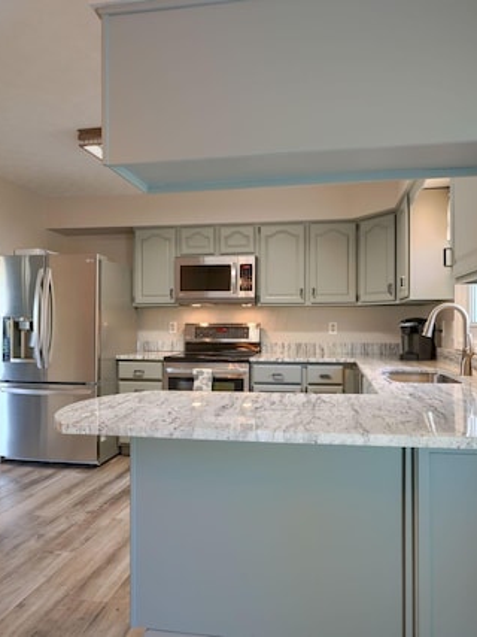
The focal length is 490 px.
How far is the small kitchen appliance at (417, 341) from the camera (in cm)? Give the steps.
Edge pixels: (418, 317), (418, 361)
Actual span ~ 34.0 cm
Span in pixels = 361 - 317 = 44 px
Distance from the camera = focal length * actual span / span in pixels = 490 * 34.0 / 44 = 378.6 cm
